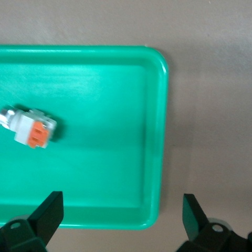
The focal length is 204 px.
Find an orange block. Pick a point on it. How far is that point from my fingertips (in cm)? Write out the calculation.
Where the fingertips would meet: at (123, 205), depth: about 16.4 cm
Orange block: at (27, 126), depth: about 23.7 cm
Ahead = object depth - fingertip depth = 23.7 - 16.4 = 7.3 cm
Right of the fingertips: about -11.8 cm
Down from the fingertips: about -6.5 cm
Distance = sqrt(ahead^2 + right^2 + down^2) = sqrt(7.3^2 + (-11.8)^2 + (-6.5)^2) = 15.3 cm
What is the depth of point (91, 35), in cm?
23.0
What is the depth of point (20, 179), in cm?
29.9
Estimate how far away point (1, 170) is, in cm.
29.3
